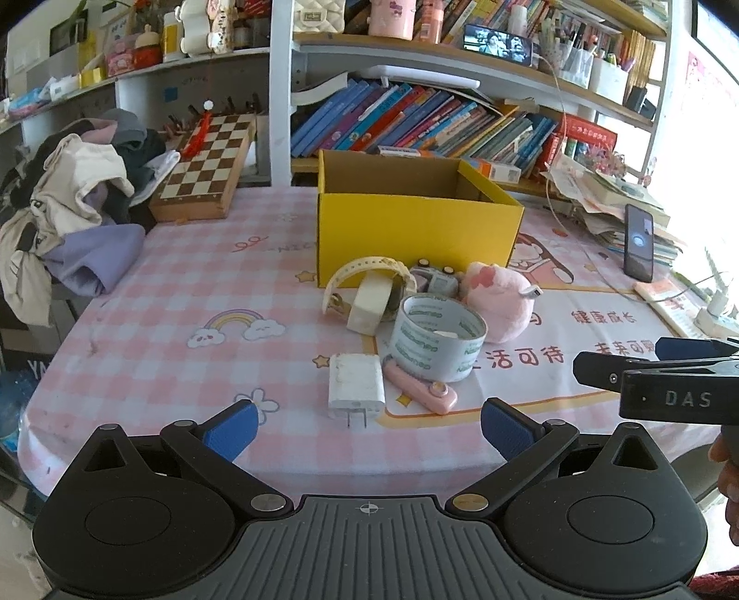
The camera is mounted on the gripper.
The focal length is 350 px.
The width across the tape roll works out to 7.7 centimeters.
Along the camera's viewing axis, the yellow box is 36.0 centimeters out.
